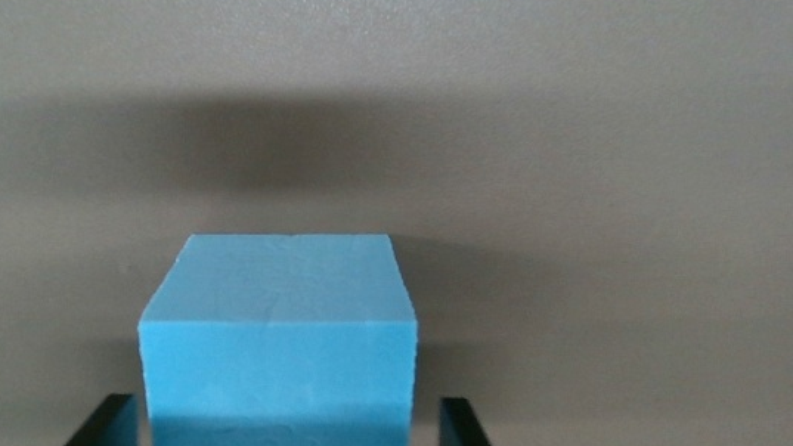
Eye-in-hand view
(1) my fingertips and the blue block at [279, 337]: how far apart in mm?
Solution: 53 millimetres
